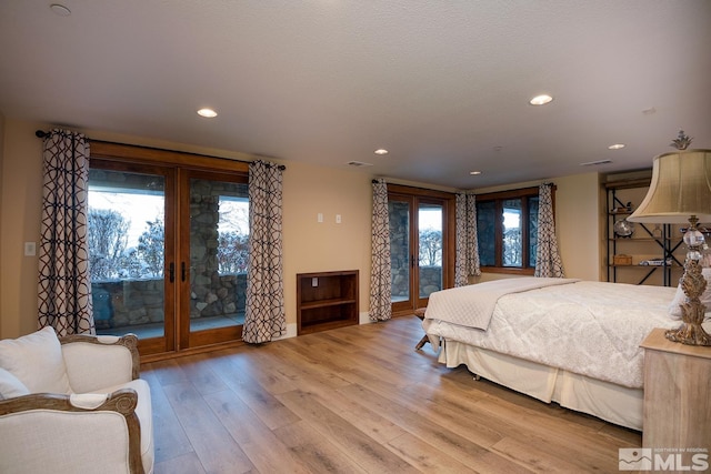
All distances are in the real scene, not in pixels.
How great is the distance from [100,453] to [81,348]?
0.93m

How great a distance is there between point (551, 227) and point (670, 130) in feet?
8.08

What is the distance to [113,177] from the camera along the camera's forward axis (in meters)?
3.52

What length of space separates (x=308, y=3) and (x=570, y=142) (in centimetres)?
337

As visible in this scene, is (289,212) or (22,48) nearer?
(22,48)

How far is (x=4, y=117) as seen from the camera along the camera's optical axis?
9.65 ft

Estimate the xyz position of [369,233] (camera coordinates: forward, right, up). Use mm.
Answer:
(5484, 228, 55)

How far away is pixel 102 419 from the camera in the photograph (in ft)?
4.02

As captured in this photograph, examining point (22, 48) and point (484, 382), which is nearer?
point (22, 48)

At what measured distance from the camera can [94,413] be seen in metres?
1.23

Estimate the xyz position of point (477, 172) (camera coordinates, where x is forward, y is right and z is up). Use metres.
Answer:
(5.32, 1.94, 1.03)

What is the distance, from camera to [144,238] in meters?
3.66

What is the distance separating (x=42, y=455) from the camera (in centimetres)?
116

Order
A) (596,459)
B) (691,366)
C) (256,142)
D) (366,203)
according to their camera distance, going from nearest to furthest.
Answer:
(691,366) < (596,459) < (256,142) < (366,203)

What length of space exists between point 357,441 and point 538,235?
16.2 feet

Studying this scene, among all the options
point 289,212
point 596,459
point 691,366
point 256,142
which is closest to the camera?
point 691,366

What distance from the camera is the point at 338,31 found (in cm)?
180

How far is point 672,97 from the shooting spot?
2539 mm

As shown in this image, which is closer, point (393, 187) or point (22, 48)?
point (22, 48)

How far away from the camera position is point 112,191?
11.5ft

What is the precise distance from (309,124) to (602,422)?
331 centimetres

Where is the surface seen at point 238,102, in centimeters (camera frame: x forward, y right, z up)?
(270, -95, 109)

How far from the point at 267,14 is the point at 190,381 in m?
3.00
